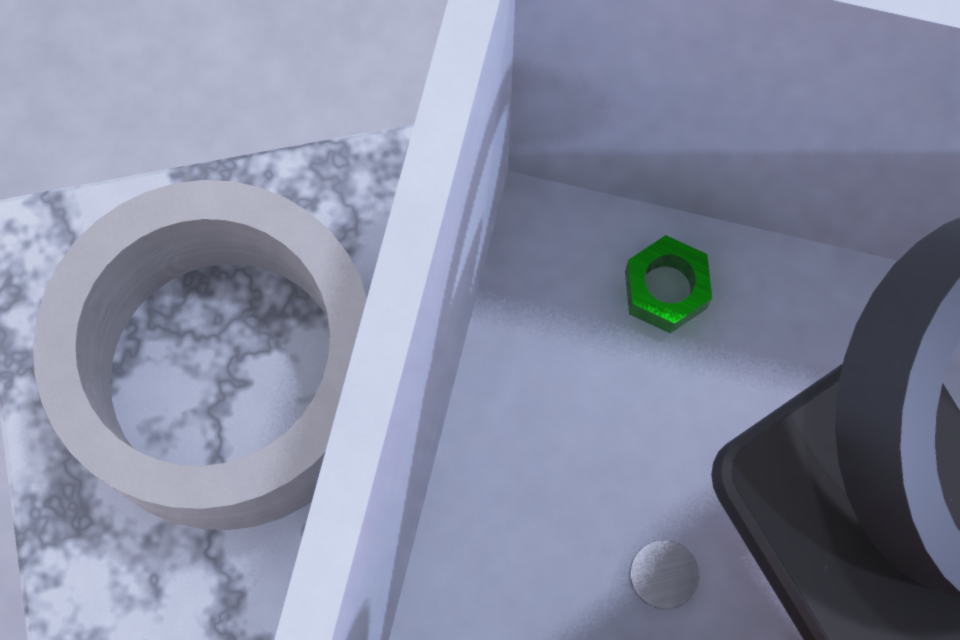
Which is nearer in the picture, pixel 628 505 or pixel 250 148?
pixel 628 505

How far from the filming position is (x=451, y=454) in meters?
0.53

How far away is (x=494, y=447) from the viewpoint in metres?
0.53

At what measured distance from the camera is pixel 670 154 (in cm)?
50.4

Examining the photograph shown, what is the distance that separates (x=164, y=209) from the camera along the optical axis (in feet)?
1.65

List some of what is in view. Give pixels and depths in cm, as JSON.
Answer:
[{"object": "nut", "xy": [675, 259], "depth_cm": 53.5}]

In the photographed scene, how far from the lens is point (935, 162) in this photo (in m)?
0.46

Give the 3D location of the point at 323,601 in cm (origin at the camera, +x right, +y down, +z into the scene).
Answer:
(-3.3, 6.0, 35.2)

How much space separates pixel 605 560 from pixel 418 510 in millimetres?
62

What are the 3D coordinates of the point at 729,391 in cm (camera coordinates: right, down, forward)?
(8.1, 2.3, 53.4)

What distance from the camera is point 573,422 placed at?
0.53 metres

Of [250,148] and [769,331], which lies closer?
[769,331]

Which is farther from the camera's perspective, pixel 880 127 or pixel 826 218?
pixel 826 218

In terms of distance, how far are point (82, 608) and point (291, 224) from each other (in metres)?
0.14

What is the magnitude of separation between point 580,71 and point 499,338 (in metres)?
0.11

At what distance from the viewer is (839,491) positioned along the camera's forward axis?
0.39 m

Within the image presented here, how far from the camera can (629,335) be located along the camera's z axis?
0.54 meters

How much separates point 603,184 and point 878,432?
201mm
